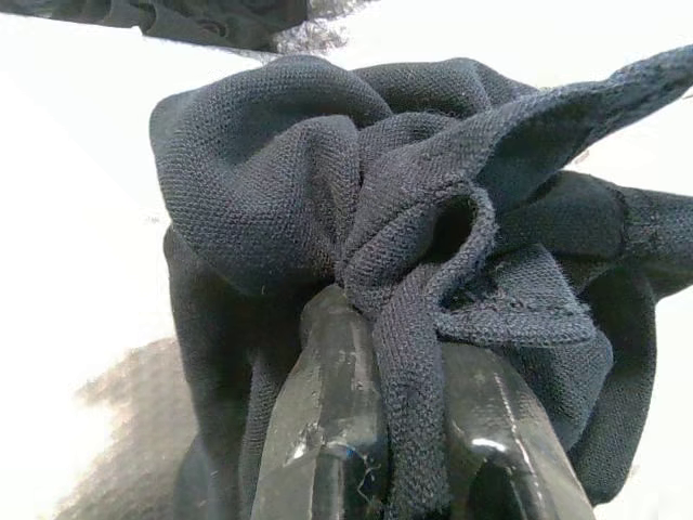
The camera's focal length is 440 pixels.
What's the z-distance of the spot at pixel (479, 399) from the camera (m)? A rough figure will do.
Answer:
0.06 m
Tell which is farther away: the spot at pixel (54, 323) or the cloth at (324, 184).
Answer:
The spot at pixel (54, 323)
Depth comparison between the spot at pixel (265, 29) and the spot at pixel (55, 390): which is farther?
Answer:
The spot at pixel (265, 29)
Is the spot at pixel (665, 90) or is the spot at pixel (199, 286) the farther one from the camera?
Answer:
The spot at pixel (199, 286)
Could you work out the distance between the spot at pixel (479, 399) and the cloth at (324, 184) (m)? A rough figure will do.
Answer:
0.05 m
